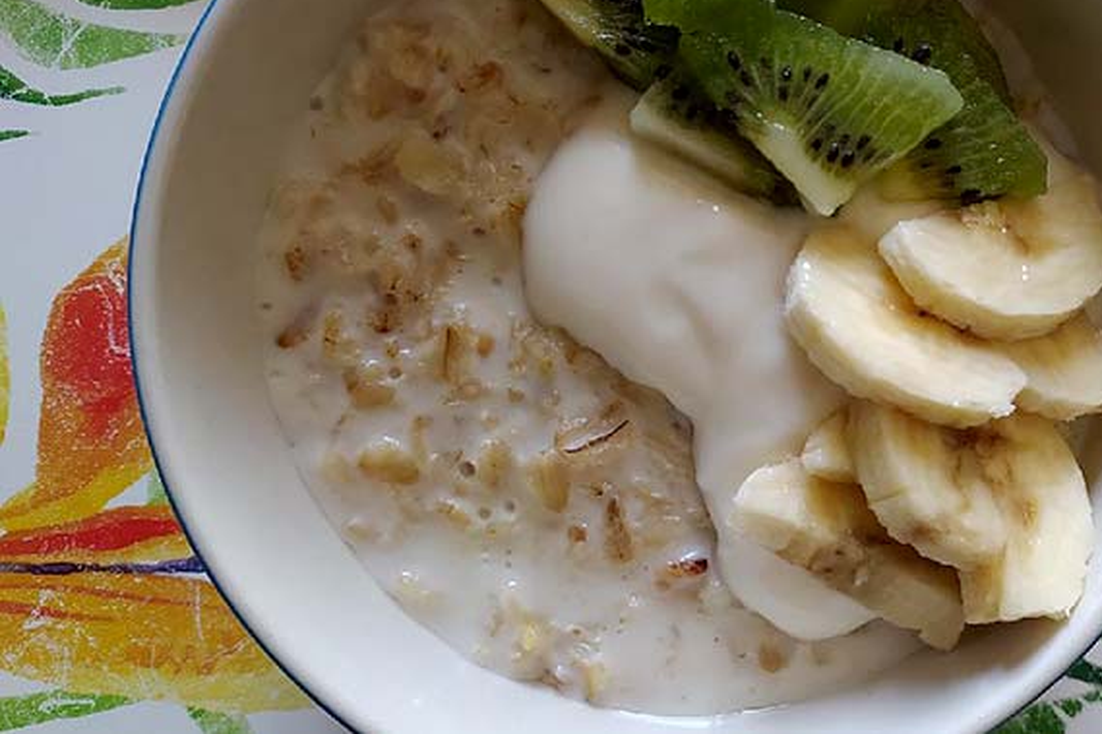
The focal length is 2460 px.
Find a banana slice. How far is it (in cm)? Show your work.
Location: (889, 337)
Endpoints: (791, 268), (1004, 415)
Size in the image = sqrt((1004 - 791)^2 + (415 - 268)^2) = 259 px
Real size: about 3.4 cm
Depth = focal length * real size / size in the image = 2460 * 3.4 / 259 = 32.3 cm
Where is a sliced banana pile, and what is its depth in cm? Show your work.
Location: (949, 413)
Endpoints: (891, 622), (1054, 157)
Size in the image = sqrt((1054 - 891)^2 + (622 - 157)^2) = 493 px
Real size: about 6.6 cm
Depth = focal length * real size / size in the image = 2460 * 6.6 / 493 = 32.9 cm
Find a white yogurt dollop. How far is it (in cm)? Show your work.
Location: (686, 328)
Endpoints: (589, 122), (837, 634)
Size in the image = sqrt((837 - 589)^2 + (634 - 122)^2) = 569 px
Real size: about 7.9 cm
Depth = focal length * real size / size in the image = 2460 * 7.9 / 569 = 34.2 cm
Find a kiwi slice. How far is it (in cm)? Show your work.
Location: (816, 97)
Endpoints: (678, 45), (922, 138)
Size in the image = sqrt((922 - 678)^2 + (138 - 45)^2) = 261 px
Real size: about 3.5 cm
Depth = focal length * real size / size in the image = 2460 * 3.5 / 261 = 33.0 cm
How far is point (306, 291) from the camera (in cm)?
35.0
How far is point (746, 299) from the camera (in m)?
0.337
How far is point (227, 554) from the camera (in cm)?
33.1
